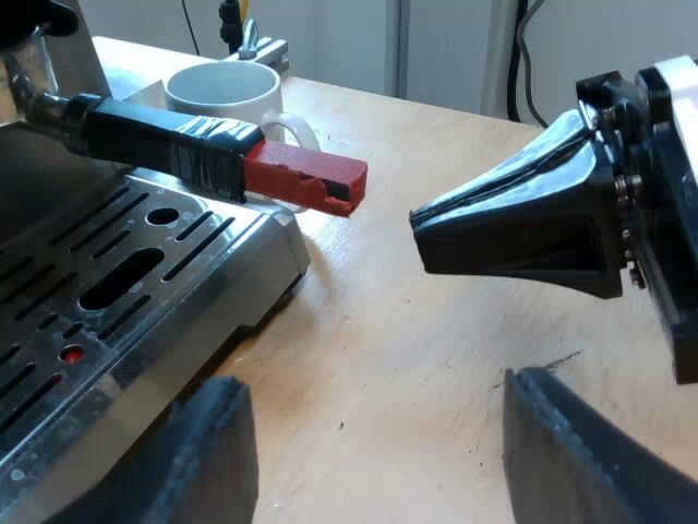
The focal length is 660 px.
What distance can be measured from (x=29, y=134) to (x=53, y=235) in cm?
5.7

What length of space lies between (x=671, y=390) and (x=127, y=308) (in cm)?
29.6

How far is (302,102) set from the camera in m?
0.67

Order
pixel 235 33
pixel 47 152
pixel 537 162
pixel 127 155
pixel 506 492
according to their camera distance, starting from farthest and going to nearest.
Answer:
pixel 235 33 > pixel 47 152 > pixel 506 492 > pixel 127 155 > pixel 537 162

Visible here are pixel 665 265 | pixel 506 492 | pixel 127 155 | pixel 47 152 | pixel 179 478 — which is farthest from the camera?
pixel 47 152

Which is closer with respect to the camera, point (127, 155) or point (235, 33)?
point (127, 155)

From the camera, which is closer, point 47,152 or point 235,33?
point 47,152

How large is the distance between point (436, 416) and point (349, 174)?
0.16 metres

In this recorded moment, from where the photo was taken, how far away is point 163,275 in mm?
355

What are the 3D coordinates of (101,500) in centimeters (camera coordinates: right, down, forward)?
(-3.0, 2.6, 7.9)

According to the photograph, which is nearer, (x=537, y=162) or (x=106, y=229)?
(x=537, y=162)

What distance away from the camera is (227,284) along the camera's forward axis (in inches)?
14.14

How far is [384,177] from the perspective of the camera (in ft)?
1.82

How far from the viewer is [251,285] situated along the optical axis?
376 mm

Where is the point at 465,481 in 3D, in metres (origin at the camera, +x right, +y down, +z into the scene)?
(0.052, 0.099, 0.322)

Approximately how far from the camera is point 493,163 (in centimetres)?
57.5

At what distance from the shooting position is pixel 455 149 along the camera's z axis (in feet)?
1.95

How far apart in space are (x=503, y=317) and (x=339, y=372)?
11.3 centimetres

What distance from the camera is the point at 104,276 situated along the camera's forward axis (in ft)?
1.17

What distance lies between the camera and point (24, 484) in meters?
0.26

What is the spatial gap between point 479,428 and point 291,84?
0.48 metres

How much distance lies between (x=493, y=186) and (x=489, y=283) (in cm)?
20.0

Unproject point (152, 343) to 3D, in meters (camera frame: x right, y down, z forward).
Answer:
(-0.099, 0.031, 0.321)
